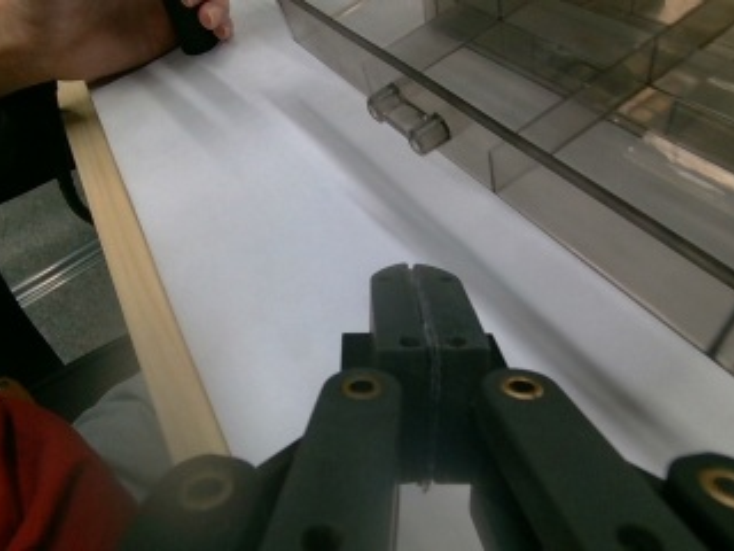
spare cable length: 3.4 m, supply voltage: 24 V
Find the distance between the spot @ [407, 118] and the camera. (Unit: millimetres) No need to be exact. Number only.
165
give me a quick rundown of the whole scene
A black gripper with its jaws closed is over a white surface edged by a pale wooden strip. A clear, smoky plastic container with dividers sits at the upper right. At the upper left a person's hand is holding something black, and there is red fabric at the lower left.
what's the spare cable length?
3.4 m
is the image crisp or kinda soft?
It's a bit soft and grainy, with no fine detail in the background.
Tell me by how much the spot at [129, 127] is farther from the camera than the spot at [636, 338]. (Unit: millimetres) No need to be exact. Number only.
138
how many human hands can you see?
One hand
